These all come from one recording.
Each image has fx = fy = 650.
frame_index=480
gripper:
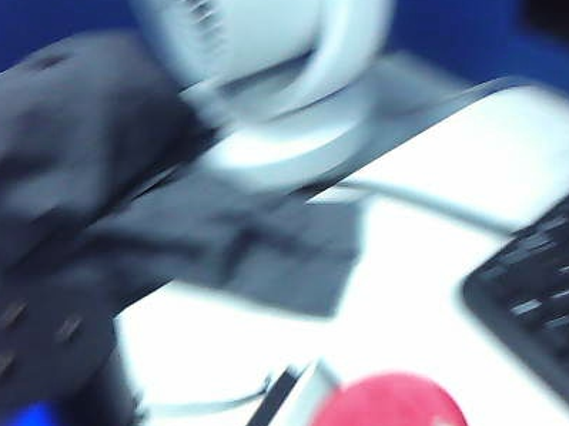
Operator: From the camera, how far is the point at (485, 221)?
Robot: 47.0 centimetres
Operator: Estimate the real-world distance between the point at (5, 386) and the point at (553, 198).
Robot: 40.5 centimetres
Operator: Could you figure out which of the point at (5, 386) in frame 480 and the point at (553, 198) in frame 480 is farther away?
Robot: the point at (553, 198) in frame 480
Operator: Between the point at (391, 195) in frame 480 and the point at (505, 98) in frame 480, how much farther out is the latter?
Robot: 8.3 centimetres
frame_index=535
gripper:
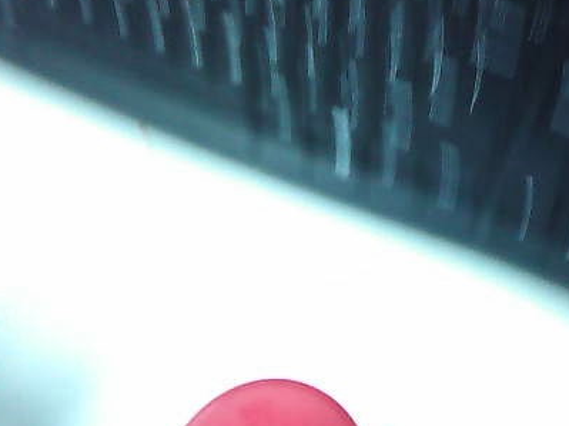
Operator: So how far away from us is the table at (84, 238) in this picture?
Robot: 25.7 centimetres
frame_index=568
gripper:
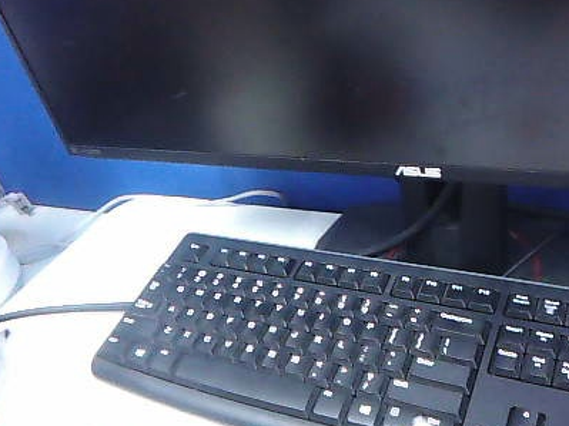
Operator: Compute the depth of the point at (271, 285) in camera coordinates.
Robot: 51.5 centimetres
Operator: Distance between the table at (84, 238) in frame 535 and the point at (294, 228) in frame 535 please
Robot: 8.1 centimetres
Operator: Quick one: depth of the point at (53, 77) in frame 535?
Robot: 28.4 centimetres
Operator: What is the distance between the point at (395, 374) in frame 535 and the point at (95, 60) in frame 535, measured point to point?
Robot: 17.8 centimetres
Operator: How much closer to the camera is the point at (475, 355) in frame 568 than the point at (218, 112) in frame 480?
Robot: 22.6 centimetres
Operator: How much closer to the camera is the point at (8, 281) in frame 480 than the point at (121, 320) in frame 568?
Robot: 8.0 centimetres
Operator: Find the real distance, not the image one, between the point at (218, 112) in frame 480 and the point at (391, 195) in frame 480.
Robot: 21.5 centimetres
